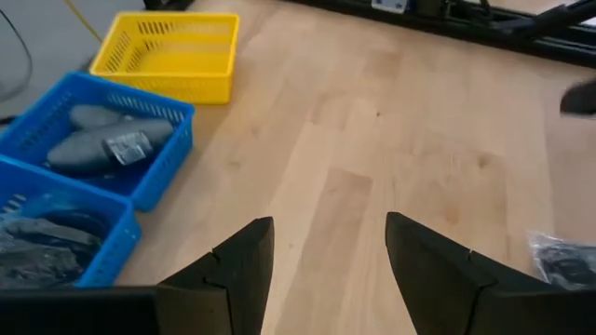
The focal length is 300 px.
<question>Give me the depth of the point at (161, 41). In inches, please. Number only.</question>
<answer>16.0</answer>
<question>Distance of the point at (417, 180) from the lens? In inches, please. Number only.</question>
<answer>12.9</answer>
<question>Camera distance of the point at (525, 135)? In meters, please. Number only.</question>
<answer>0.362</answer>
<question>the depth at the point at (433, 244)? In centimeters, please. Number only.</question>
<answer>7.9</answer>
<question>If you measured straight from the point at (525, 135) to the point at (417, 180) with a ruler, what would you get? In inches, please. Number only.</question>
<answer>6.2</answer>
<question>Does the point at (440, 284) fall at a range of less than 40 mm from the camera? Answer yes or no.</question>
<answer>no</answer>
